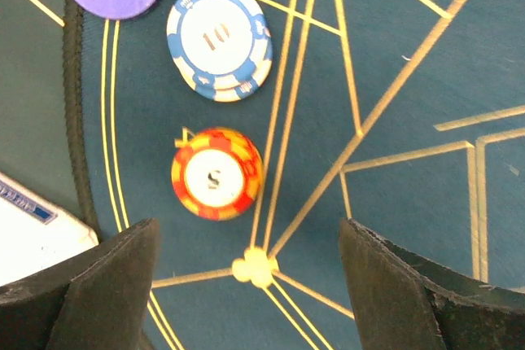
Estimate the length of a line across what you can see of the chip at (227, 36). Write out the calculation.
Actual span ≈ 4.1 cm
Edges: (167, 36), (269, 36)
Apparent span = 269 - 167 = 102 px
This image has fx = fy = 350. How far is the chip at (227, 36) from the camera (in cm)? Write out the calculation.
Distance = focal length · actual span / apparent span = 350 · 4.1 / 102 = 14.1 cm
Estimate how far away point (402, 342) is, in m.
0.089
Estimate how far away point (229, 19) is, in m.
0.138
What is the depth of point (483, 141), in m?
0.159
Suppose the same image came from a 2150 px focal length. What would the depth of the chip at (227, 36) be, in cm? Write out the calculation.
Distance = focal length · actual span / apparent span = 2150 · 4.1 / 102 = 86.4 cm
